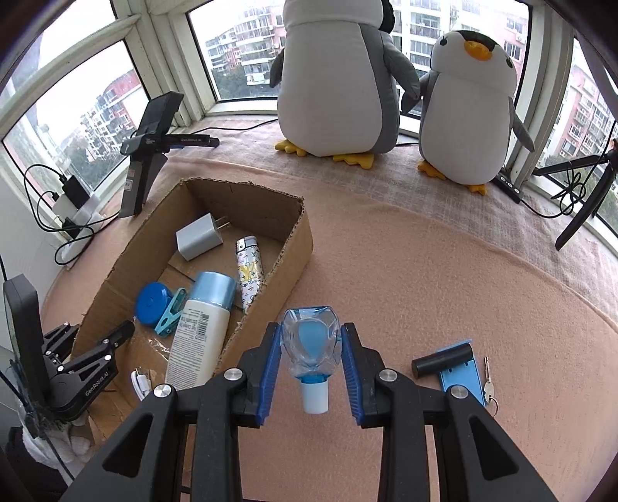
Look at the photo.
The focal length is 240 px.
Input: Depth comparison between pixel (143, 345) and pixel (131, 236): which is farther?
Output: pixel (131, 236)
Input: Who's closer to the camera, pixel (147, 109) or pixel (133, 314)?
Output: pixel (133, 314)
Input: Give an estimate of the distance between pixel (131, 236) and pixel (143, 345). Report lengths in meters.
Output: 0.194 m
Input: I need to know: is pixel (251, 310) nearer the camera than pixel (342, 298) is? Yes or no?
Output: yes
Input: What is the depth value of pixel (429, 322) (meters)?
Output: 0.188 m
